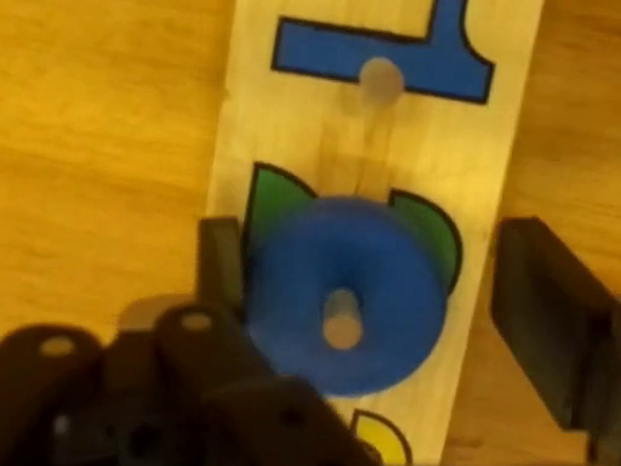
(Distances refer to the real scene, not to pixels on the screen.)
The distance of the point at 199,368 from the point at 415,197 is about 0.07 meters.
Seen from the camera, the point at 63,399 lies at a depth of 0.11 meters.
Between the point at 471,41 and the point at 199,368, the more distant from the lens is the point at 471,41.
